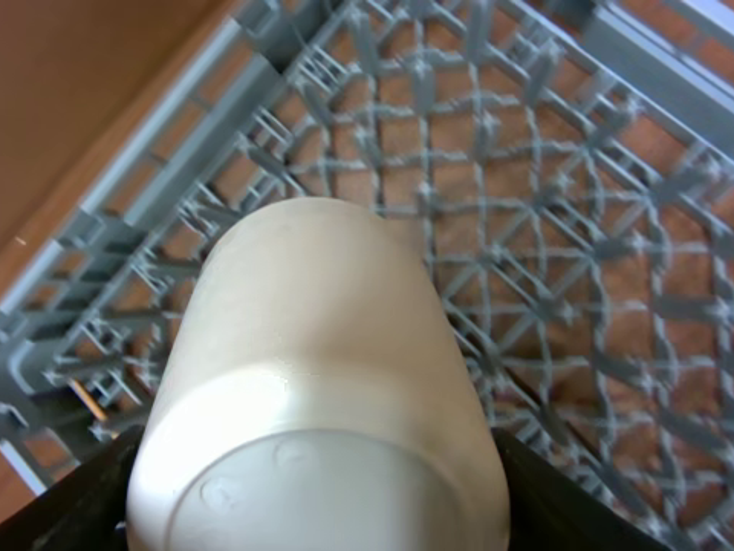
The point at (555, 57) closer than 21 centimetres to the lens? Reply YES or NO.
=> NO
The point at (422, 61) closer than 50 centimetres to the lens? Reply YES or NO.
=> YES
The point at (607, 286) closer than 20 centimetres to the lens? Reply YES or NO.
=> NO
The point at (139, 124) closer than 23 centimetres to the lens? Reply YES or NO.
=> NO
